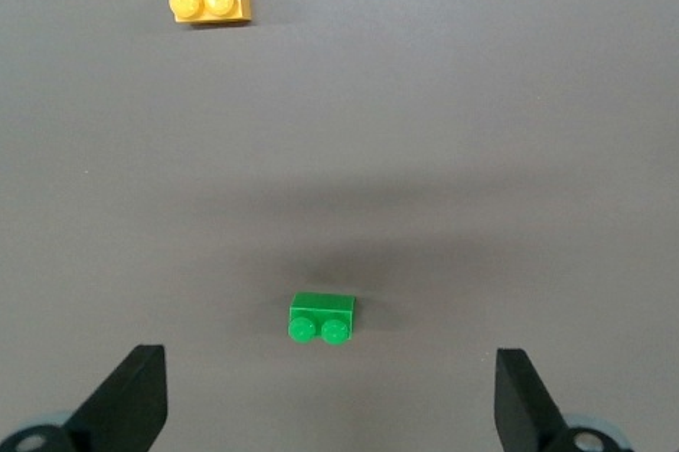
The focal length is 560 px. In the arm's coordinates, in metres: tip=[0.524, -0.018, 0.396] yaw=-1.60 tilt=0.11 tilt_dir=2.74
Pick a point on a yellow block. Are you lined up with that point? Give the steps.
Yellow block: at (211, 5)
Spot straight below the gripper: (374, 134)
Gap right in the image ~ -0.143 m
Gap up in the image ~ 0.128 m
Image right, in the arm's axes = (cos(yaw), sin(yaw)) = (cos(-1.60), sin(-1.60)) = (-0.029, -1.000)
Image up, in the arm's axes = (-sin(yaw), cos(yaw)) = (1.000, -0.029)
Move = gap right * image right + gap up * image up = -0.143 * (-0.029, -1.000) + 0.128 * (1.000, -0.029) = (0.132, 0.139) m
New position = tip + move = (0.524, -0.018) + (0.132, 0.139) = (0.656, 0.121) m
Distance to move = sqrt(0.132**2 + 0.139**2) = 0.192 m
Lined up (within 0.02 m)? 0.192 >= 0.02, so no
